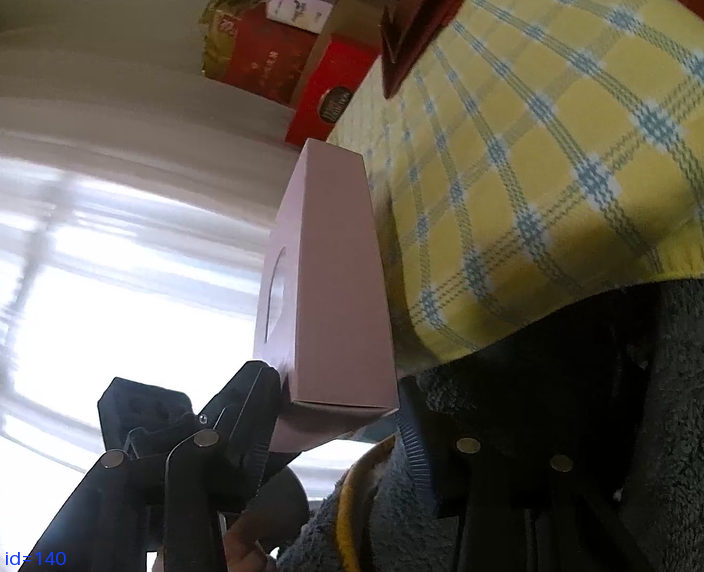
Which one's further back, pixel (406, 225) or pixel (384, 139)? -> Pixel (384, 139)
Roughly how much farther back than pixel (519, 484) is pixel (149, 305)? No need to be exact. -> 57 centimetres
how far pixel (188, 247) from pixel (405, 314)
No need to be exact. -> 63 centimetres
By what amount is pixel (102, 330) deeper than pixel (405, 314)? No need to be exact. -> 41 centimetres
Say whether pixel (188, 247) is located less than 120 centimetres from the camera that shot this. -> Yes
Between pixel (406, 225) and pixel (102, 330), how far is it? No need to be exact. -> 72 centimetres
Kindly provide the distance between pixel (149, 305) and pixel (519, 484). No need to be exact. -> 75 centimetres
